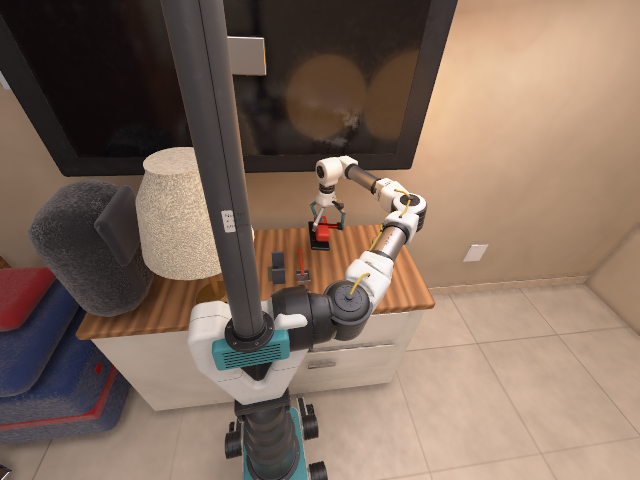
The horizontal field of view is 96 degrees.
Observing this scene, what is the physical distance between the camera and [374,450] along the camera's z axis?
4.718 feet

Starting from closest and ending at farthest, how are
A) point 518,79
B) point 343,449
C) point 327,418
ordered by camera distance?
point 518,79 → point 343,449 → point 327,418

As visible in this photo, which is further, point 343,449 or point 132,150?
point 343,449

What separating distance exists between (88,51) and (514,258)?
8.088 ft

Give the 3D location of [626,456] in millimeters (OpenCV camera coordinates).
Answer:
(1555, 1098, 1470)

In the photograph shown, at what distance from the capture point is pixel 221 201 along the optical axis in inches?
13.61

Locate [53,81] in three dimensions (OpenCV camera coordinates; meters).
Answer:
(-0.797, -0.474, 0.867)

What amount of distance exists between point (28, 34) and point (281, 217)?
1052 mm

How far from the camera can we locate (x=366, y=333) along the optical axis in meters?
1.247

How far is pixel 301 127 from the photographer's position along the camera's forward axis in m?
1.055

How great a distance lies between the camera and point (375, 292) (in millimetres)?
621

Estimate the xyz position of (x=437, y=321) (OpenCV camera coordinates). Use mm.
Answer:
(820, 568, 2022)

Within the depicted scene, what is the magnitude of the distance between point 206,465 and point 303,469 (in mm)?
611

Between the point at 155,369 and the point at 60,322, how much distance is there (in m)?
0.454

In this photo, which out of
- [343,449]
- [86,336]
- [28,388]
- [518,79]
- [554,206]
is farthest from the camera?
[554,206]

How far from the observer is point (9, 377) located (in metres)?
1.041

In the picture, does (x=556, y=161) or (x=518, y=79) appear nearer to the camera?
(x=518, y=79)

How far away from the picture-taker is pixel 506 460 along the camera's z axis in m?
1.433

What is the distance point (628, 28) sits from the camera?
115.7cm

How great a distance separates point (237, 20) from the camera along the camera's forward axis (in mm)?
830

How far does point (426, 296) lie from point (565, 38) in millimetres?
1163

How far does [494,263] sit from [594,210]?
649 mm

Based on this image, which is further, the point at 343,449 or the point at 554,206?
the point at 554,206
